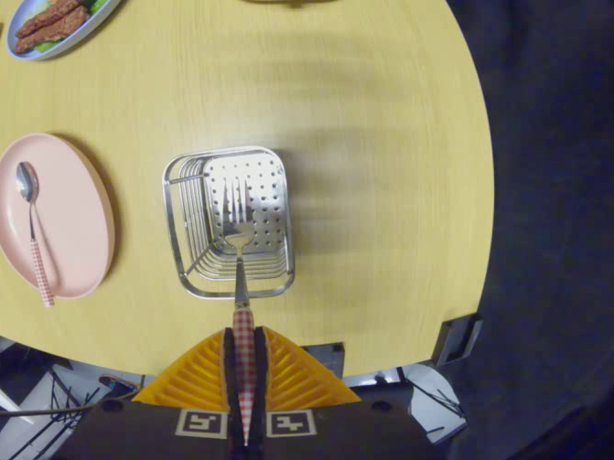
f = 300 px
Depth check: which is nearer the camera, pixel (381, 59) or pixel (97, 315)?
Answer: pixel (381, 59)
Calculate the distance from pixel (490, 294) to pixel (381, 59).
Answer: 33.1 cm
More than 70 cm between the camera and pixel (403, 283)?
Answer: no
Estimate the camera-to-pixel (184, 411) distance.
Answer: 6.4 cm
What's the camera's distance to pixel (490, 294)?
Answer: 30.8 cm
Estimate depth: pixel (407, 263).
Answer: 29.6 cm
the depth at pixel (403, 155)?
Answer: 27.0 cm
